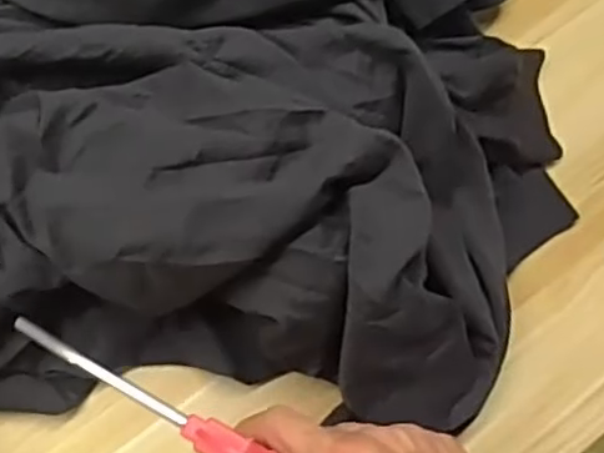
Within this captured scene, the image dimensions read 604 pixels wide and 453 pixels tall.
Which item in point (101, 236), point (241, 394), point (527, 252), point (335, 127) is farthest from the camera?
point (527, 252)

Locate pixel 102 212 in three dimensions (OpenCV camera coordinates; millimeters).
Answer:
(-114, -8, 417)

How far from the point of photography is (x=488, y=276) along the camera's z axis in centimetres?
55.1

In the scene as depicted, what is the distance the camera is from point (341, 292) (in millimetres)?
461

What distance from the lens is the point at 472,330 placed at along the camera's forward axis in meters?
0.540

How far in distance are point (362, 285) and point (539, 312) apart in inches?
8.59

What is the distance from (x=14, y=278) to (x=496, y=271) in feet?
1.054

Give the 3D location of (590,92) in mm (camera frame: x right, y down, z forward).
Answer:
(206, -101, 646)

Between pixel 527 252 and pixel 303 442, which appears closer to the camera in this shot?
pixel 303 442

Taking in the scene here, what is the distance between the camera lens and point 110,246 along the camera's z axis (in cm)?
41.7

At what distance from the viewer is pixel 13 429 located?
46.7 centimetres

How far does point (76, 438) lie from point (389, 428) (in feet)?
0.762

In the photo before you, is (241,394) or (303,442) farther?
(241,394)

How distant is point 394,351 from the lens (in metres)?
0.489

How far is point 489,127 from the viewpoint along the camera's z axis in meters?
0.586

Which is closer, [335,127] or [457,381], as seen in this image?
[335,127]

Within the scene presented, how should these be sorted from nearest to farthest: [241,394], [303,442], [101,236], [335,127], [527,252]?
[303,442] → [101,236] → [335,127] → [241,394] → [527,252]

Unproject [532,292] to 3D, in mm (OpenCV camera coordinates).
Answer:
(160, 49, 622)

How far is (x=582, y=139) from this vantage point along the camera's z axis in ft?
2.096

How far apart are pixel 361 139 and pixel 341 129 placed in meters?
0.013

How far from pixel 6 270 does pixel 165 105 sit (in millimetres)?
134

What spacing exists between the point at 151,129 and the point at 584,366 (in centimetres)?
38.1

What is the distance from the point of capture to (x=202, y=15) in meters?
0.461
